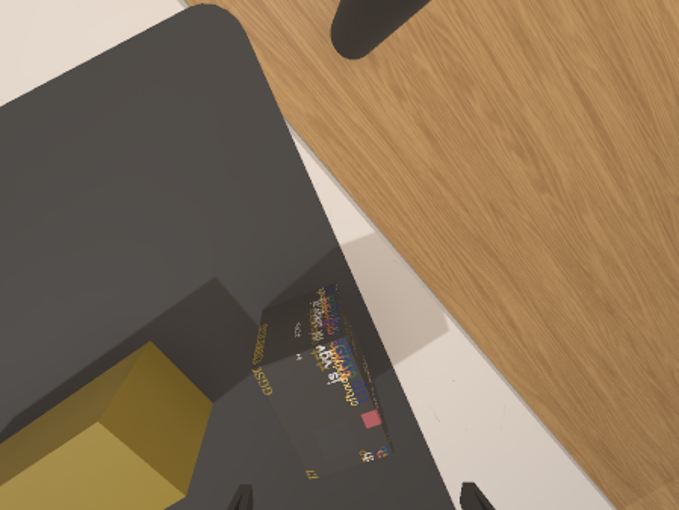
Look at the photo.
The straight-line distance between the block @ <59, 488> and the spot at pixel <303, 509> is 162mm.
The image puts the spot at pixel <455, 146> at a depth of 912mm.
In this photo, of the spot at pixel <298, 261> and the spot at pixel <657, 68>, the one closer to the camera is the spot at pixel <298, 261>.
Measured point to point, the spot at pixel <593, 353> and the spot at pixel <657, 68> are 671mm apart.
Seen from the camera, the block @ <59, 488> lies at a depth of 172mm.
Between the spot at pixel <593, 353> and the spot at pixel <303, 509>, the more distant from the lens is the spot at pixel <593, 353>.
